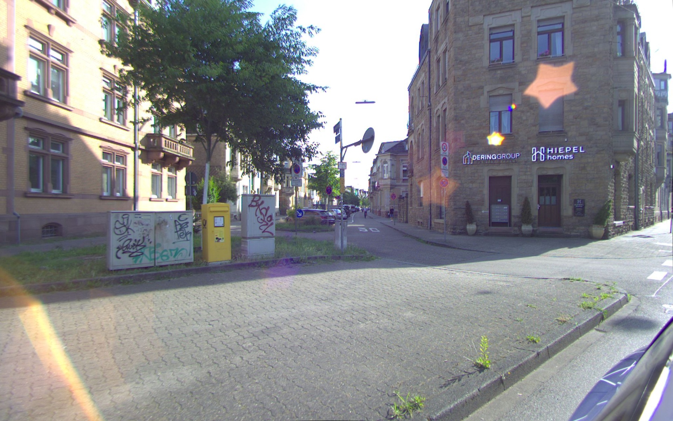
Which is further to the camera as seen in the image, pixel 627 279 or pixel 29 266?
pixel 627 279

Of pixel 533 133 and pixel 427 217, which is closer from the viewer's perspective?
pixel 533 133

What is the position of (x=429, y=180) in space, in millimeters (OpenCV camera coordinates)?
(6718, -1737, 23849)

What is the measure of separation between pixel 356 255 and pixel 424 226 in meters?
17.1

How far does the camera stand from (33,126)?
13.5 metres

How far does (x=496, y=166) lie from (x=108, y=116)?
20355 mm

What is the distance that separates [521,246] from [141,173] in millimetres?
20045

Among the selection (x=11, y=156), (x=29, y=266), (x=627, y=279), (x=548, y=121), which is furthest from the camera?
(x=548, y=121)

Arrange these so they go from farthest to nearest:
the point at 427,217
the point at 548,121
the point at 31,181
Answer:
the point at 427,217 → the point at 548,121 → the point at 31,181

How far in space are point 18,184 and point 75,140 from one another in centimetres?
347

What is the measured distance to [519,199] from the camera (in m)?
17.7

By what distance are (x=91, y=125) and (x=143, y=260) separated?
44.9ft

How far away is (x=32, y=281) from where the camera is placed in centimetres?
534

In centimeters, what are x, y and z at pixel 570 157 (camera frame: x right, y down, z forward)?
(1159, -229, 1694)

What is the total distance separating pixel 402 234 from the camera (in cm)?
2123

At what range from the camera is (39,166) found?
551 inches

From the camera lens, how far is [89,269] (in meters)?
6.27

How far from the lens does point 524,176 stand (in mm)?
17661

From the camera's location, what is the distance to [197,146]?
3516 centimetres

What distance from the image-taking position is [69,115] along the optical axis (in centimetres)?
1527

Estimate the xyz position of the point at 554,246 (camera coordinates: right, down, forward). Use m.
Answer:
(8.87, 1.52, 13.89)

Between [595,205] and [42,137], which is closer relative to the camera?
[42,137]

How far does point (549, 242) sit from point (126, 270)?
15412mm
